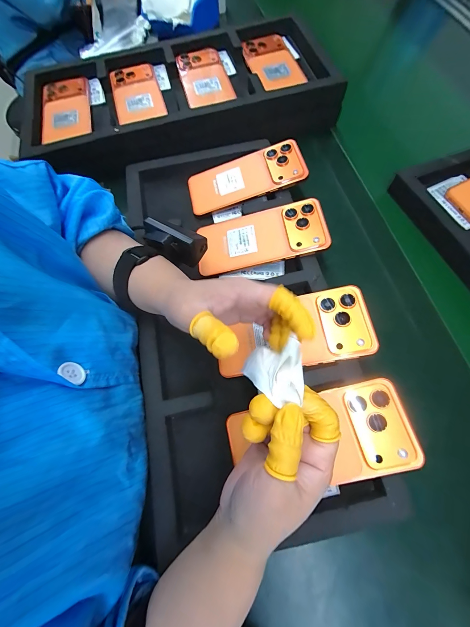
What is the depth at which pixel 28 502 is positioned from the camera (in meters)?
0.153

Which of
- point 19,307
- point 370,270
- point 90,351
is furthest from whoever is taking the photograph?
point 370,270

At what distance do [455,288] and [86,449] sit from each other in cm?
45.7

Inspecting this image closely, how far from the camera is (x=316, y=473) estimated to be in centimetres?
16.2

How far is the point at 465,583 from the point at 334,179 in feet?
1.581

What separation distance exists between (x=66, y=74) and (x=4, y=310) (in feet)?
1.629

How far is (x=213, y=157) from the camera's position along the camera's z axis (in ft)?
1.298

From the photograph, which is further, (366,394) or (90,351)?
(366,394)

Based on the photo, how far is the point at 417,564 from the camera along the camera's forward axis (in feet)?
0.761

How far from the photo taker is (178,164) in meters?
0.396

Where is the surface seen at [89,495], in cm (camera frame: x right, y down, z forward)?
(-9.9, 12.3, 17.8)

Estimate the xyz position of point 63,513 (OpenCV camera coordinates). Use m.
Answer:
(-0.106, 0.123, 0.162)

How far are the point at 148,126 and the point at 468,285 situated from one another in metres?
0.499

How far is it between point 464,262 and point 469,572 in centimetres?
32.7

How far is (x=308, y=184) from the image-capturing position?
405 millimetres

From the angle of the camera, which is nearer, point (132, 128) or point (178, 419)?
point (178, 419)

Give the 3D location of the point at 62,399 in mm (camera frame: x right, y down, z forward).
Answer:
(-124, 62, 189)

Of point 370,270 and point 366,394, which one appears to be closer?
point 366,394

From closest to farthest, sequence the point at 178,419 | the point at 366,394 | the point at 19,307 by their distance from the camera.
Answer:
the point at 19,307
the point at 366,394
the point at 178,419

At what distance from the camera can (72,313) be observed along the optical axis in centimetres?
21.8

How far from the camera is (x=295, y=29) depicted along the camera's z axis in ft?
1.495

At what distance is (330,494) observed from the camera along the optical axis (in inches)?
9.62

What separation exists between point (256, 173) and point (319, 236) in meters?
0.137
